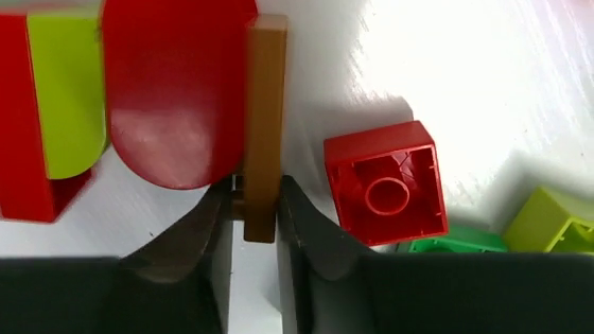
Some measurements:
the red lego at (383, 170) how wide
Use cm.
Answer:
around 3.1 centimeters
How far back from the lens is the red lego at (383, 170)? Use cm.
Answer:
around 12.5 centimeters
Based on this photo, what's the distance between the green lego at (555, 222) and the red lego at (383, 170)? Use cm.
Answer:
around 5.5 centimeters
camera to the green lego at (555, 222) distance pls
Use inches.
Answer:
around 4.9 inches
